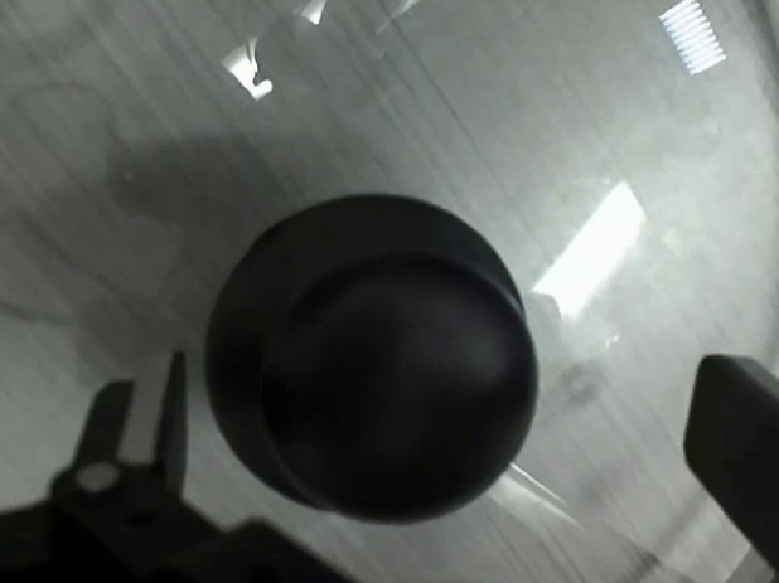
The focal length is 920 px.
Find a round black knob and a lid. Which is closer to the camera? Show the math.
Round black knob: pixel (368, 373), depth ≈ 14.6 cm
Lid: pixel (127, 39), depth ≈ 19.1 cm
Comparison: 14.6 < 19.1
Answer: round black knob
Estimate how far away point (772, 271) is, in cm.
21.8
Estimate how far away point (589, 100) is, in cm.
20.4
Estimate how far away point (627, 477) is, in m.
0.227
